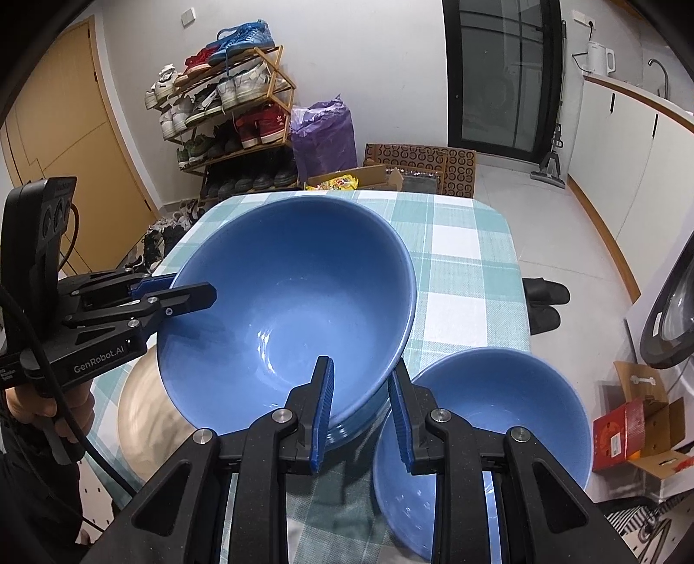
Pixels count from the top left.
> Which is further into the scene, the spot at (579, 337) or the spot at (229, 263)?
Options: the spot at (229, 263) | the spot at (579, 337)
the spot at (579, 337)
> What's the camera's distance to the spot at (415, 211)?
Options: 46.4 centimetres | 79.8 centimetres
46.4 centimetres
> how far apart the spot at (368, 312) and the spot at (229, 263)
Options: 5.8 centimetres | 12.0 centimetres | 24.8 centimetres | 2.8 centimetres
12.0 centimetres
